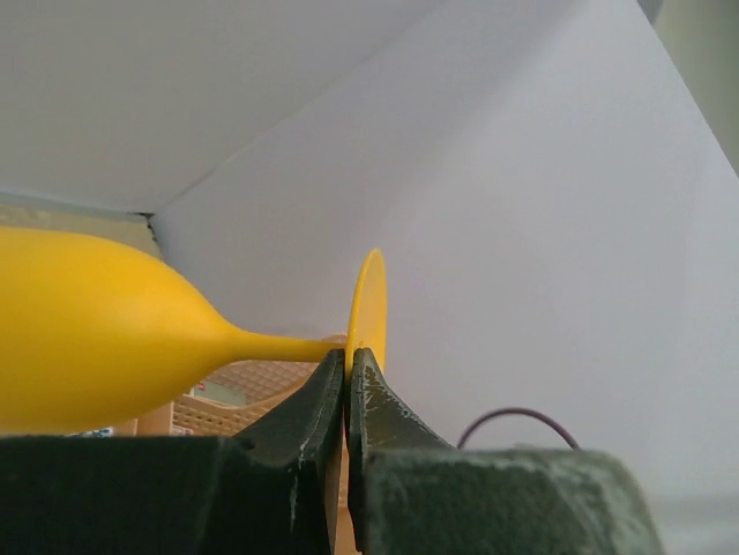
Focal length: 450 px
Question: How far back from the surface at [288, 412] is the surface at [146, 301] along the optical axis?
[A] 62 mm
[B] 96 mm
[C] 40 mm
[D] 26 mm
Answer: A

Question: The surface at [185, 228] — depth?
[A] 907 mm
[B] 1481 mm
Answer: A

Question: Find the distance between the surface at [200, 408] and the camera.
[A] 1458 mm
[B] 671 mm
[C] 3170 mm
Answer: B

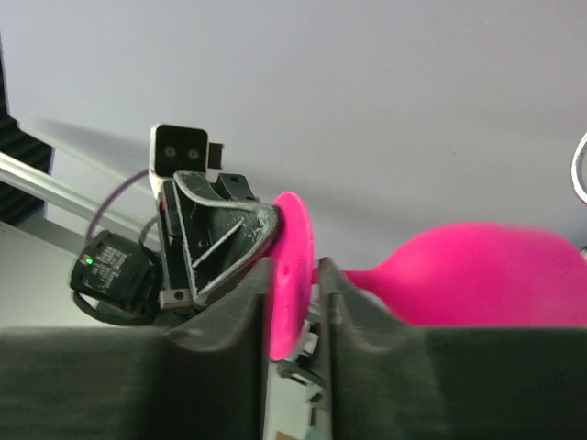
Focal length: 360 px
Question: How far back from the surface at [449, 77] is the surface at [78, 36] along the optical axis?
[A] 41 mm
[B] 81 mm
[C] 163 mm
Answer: B

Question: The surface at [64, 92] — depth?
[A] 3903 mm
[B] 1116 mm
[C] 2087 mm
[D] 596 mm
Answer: D

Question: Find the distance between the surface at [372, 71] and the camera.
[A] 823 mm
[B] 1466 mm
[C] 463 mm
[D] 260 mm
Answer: C

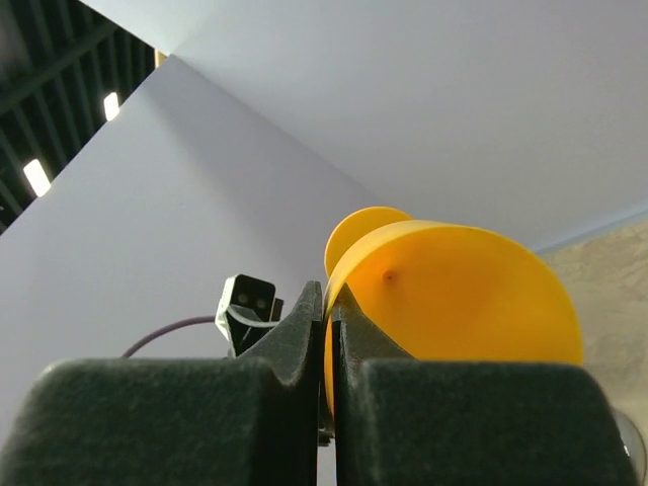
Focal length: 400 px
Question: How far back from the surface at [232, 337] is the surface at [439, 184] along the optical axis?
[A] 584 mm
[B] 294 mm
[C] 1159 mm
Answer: A

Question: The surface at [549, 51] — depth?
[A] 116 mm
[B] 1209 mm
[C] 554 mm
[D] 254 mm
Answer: C

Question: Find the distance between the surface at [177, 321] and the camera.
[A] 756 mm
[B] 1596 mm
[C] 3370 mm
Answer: A

